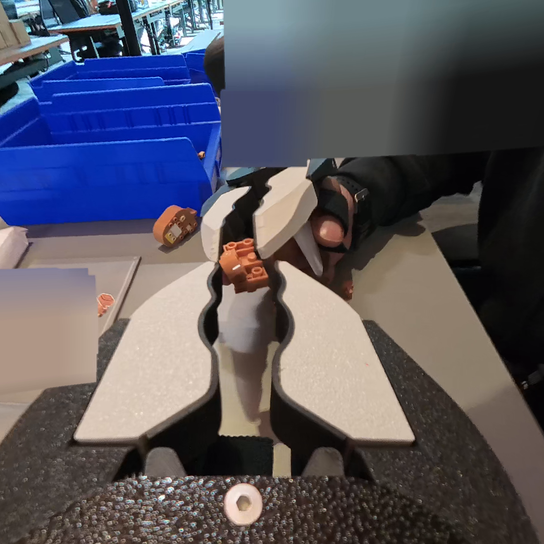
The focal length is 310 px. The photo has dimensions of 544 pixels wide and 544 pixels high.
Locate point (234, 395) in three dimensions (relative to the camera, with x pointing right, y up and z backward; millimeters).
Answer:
(-29, -92, -224)

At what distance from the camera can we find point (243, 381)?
23.2cm

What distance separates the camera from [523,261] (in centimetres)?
26.3

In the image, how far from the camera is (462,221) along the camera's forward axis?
802mm

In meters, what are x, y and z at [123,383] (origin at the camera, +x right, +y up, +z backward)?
(-0.035, -0.026, -0.069)

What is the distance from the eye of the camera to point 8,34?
7.355 feet

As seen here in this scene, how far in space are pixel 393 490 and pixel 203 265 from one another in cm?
9.1

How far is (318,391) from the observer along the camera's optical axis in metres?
0.071

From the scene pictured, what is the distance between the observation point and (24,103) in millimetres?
451

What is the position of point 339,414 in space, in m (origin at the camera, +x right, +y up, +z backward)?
(0.014, -0.031, -0.066)

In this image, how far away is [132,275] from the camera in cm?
31.6

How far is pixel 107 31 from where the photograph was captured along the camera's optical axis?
3494mm

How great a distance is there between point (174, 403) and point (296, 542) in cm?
3.5

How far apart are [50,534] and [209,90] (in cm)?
53.9

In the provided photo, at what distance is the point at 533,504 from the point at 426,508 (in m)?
0.196

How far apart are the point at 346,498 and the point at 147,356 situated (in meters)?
0.054

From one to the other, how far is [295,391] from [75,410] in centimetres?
4.8

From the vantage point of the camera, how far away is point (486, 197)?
1.021 feet
